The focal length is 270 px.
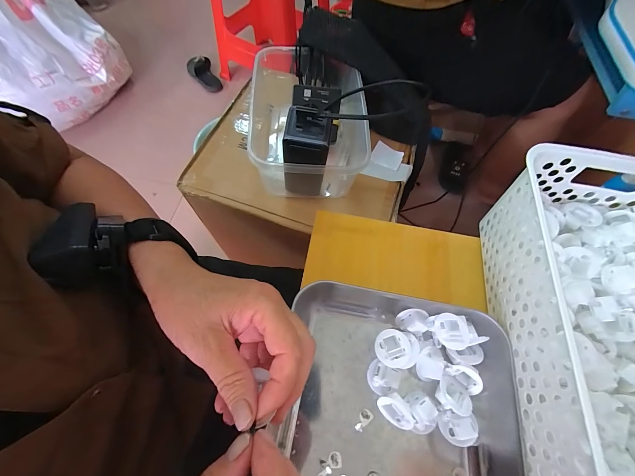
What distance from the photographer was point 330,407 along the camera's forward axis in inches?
9.97

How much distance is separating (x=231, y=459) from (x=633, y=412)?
0.349 m

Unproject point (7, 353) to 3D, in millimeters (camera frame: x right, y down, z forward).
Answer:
(-163, 61, 143)

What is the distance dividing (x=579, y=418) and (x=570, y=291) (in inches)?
4.76

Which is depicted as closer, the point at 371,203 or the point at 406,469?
the point at 406,469

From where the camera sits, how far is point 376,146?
1.553ft

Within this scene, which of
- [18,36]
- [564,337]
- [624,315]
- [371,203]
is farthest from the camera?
[18,36]

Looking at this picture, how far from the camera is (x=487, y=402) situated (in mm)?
260

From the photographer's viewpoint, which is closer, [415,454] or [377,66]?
[415,454]

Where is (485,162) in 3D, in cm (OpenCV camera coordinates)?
(56.7, -25.5, 91.6)

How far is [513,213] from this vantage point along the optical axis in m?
0.273

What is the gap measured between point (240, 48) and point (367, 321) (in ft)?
4.058

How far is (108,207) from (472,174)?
105.2 centimetres

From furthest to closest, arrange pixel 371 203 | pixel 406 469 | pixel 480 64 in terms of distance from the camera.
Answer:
1. pixel 480 64
2. pixel 371 203
3. pixel 406 469

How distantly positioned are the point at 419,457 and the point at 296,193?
13.49 inches

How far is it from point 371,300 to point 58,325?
232 mm

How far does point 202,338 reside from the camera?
0.530ft

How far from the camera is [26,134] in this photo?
0.733ft

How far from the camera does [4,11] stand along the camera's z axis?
857 mm

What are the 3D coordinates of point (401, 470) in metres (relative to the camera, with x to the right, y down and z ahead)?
(0.072, 0.200, 0.233)

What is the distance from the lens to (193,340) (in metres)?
0.162

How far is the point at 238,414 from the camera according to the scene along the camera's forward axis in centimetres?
15.4

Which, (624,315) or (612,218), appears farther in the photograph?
(612,218)
